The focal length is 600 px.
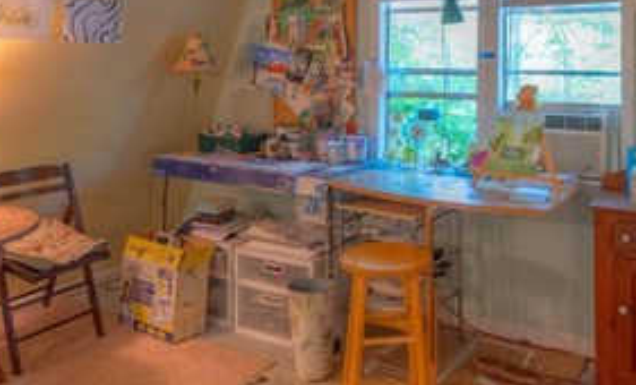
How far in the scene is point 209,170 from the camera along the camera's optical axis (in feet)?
11.7

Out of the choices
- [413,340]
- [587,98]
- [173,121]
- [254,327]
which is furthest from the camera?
[173,121]

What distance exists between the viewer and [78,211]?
3.59 meters

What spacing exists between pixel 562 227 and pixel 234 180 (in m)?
1.78

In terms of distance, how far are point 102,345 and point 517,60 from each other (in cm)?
258

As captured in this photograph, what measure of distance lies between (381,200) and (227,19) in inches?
71.0

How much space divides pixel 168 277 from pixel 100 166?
38.4 inches

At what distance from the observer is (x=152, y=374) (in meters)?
3.00

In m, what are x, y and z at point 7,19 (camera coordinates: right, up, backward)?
(-1.46, 0.85, -3.03)

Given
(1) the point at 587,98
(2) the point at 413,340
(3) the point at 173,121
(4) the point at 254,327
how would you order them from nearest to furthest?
(2) the point at 413,340 < (1) the point at 587,98 < (4) the point at 254,327 < (3) the point at 173,121

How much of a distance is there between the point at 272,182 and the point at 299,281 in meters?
0.57

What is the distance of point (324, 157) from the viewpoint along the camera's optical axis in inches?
138

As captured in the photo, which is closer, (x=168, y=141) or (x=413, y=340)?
(x=413, y=340)

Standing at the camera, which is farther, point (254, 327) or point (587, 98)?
point (254, 327)

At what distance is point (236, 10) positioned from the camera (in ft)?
13.0

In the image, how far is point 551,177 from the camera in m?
2.53

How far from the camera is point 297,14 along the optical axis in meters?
3.71

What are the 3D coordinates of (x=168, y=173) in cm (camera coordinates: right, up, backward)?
(-87, 14, -379)

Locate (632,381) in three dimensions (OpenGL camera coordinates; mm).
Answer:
(1315, -779, -2439)

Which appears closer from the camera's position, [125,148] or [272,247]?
[272,247]

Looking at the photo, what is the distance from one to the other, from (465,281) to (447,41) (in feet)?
4.38

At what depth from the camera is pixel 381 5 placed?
3377 millimetres

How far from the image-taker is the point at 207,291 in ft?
11.3
